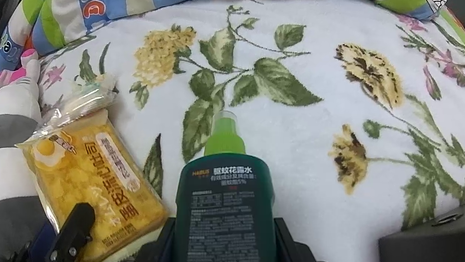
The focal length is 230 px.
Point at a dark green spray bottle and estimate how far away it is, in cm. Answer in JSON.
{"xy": [225, 191], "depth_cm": 11.1}
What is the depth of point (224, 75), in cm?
22.1
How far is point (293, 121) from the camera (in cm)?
19.2
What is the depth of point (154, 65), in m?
0.246
